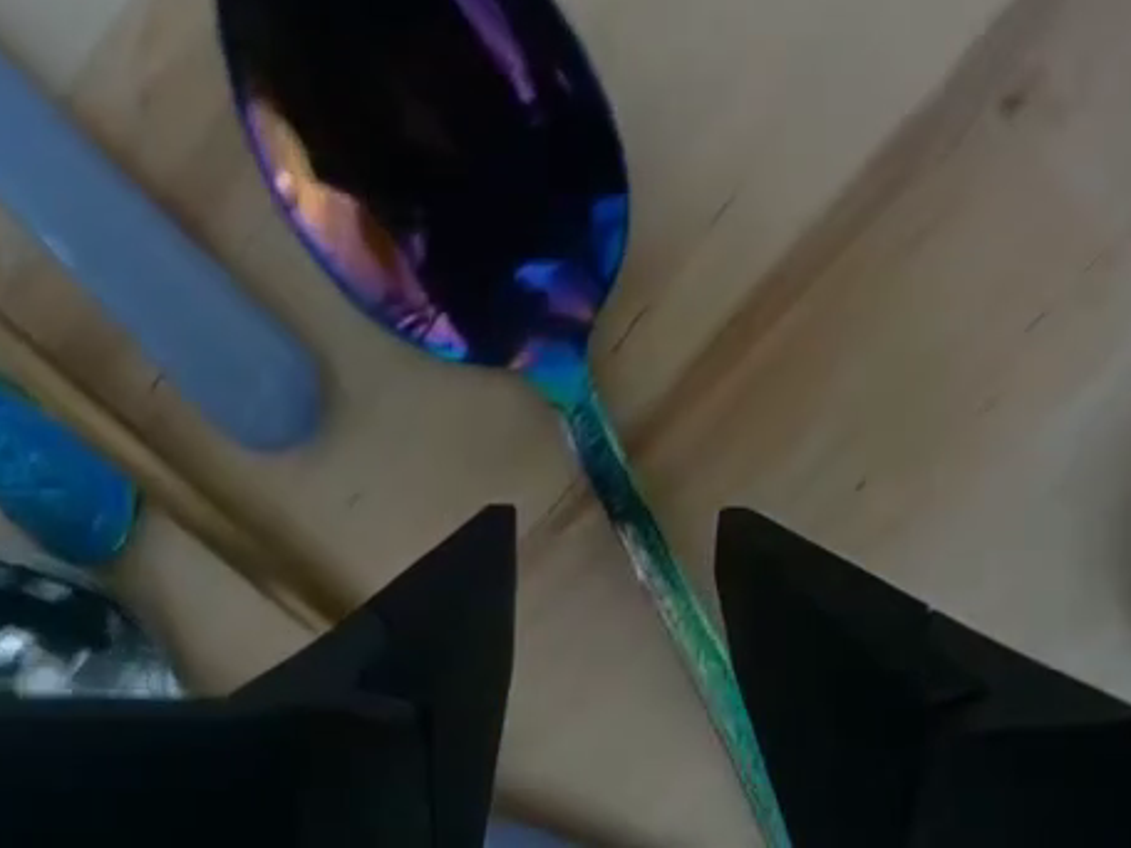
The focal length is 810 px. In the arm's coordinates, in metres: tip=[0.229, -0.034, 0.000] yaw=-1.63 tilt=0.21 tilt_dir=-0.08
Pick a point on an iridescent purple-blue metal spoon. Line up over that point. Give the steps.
Iridescent purple-blue metal spoon: at (474, 192)
Going straight down, the gripper lands at: (622, 528)
Offset right in the picture ≈ -0.020 m
Offset up in the picture ≈ 0.047 m
Picture right, in the arm's axes = (cos(yaw), sin(yaw)) = (cos(-1.63), sin(-1.63)) = (-0.059, -0.998)
Picture up, in the arm's axes = (-sin(yaw), cos(yaw)) = (0.998, -0.059)
Move = offset right × picture right + offset up × picture up = -0.020 × (-0.059, -0.998) + 0.047 × (0.998, -0.059) = (0.048, 0.017) m
New position = tip + move = (0.229, -0.034) + (0.048, 0.017) = (0.277, -0.017) m
Distance to move = √(0.048² + 0.017²) = 0.051 m
Lined up before the move (within 0.02 m)? 0.051 ≥ 0.02, so no
